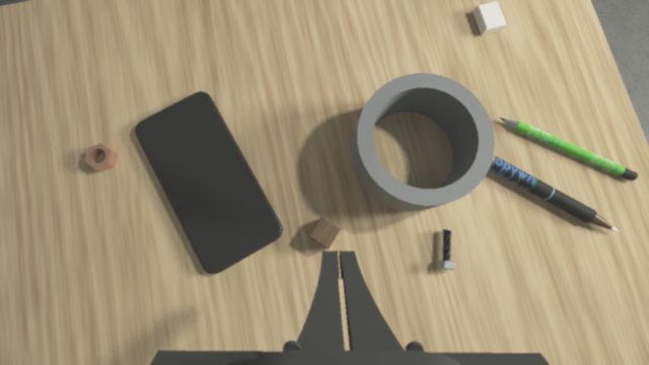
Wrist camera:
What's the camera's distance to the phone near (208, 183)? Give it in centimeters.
27.3 centimeters
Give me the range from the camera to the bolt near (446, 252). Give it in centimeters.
26.5 centimeters
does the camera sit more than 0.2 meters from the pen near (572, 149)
yep
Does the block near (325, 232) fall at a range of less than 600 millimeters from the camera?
yep
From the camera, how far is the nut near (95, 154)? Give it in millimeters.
280 millimeters
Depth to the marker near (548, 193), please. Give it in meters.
0.272 meters
